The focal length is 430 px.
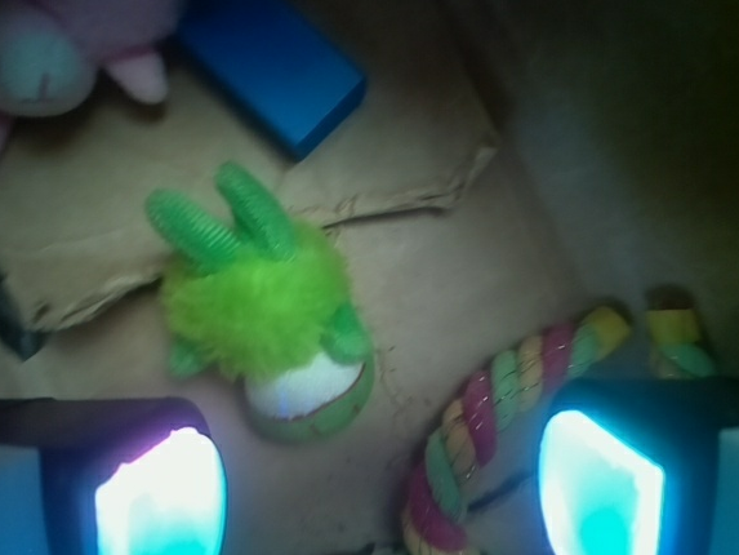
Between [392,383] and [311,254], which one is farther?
[392,383]

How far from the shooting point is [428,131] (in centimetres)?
14.2

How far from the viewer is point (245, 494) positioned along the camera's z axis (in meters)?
0.14

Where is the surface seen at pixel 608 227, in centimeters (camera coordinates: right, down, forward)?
(7.6, -1.6, 13.4)

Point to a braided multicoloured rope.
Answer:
[493, 444]

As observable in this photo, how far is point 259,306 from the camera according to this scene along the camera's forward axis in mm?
97

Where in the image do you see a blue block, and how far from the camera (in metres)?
(274, 70), 0.122 metres

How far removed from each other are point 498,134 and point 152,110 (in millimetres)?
114

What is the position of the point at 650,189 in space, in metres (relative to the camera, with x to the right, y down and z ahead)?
(0.081, -0.025, 0.120)

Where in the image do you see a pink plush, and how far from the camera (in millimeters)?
(56, 35), 95 millimeters

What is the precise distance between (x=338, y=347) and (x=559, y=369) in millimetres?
77

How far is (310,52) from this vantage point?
124 mm

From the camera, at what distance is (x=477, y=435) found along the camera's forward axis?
129 millimetres

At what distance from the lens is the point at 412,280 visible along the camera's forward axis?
143mm

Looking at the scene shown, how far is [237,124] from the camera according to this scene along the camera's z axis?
13.5 cm

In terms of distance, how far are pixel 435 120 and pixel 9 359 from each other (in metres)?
0.15

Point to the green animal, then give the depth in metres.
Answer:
(267, 314), 0.097 metres

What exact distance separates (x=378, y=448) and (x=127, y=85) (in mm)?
136

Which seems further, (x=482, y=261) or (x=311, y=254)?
(x=482, y=261)

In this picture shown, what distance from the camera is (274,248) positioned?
9.8 centimetres
